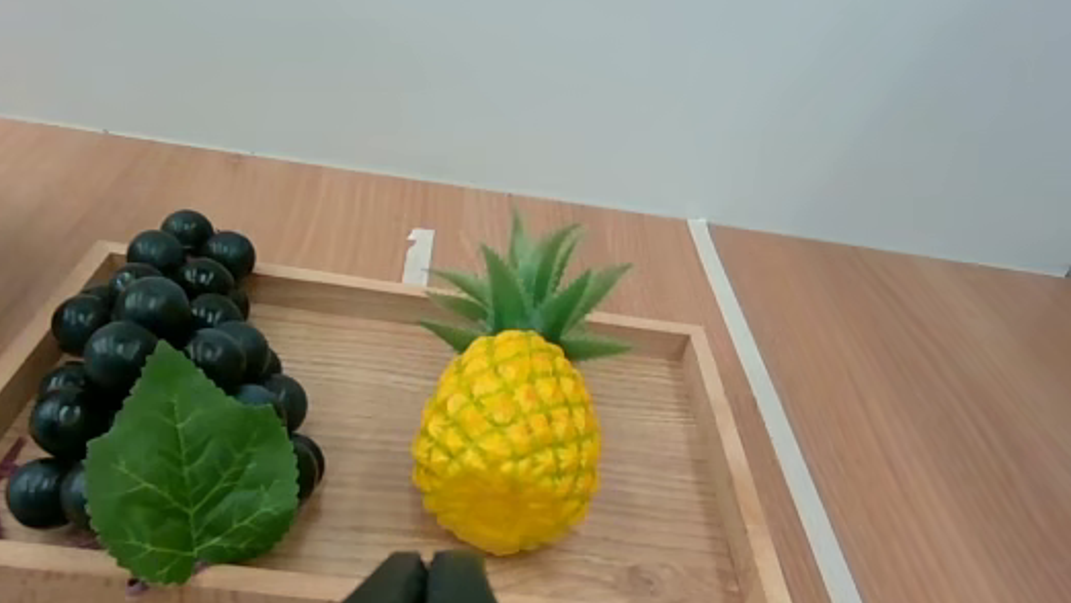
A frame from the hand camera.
Query: What's the camera's distance to the leaf?
1: 319 mm
2: 91 mm
3: 138 mm
4: 210 mm
Result: 4
Query: What width must the gripper clear to close on the leaf?
1: 53 mm
2: 77 mm
Result: 1
Query: Camera distance of the table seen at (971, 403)?
1: 107 mm
2: 56 mm
3: 389 mm
4: 204 mm
Result: 3
